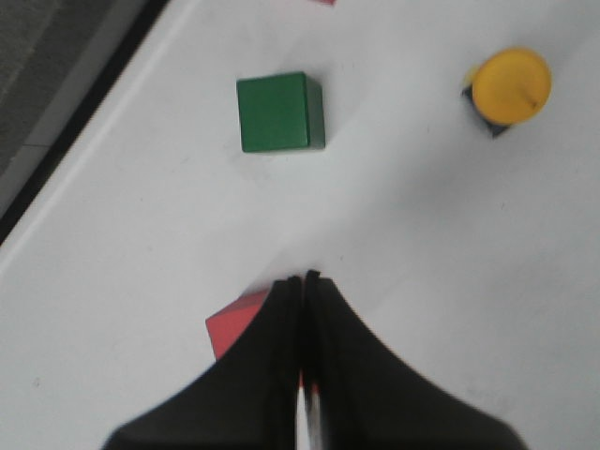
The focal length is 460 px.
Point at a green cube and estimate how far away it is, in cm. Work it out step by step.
Pixel: (279, 112)
Edge pixels: (278, 74), (284, 151)
Size in pixels = sqrt((284 - 278)^2 + (151 - 74)^2) = 77 px
Physical size: about 4.4 cm
Distance = focal length * physical size / size in pixels = 460 * 4.4 / 77 = 26.3 cm
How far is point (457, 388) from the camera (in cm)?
30.3
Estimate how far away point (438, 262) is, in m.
0.301
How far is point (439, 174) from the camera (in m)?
0.296
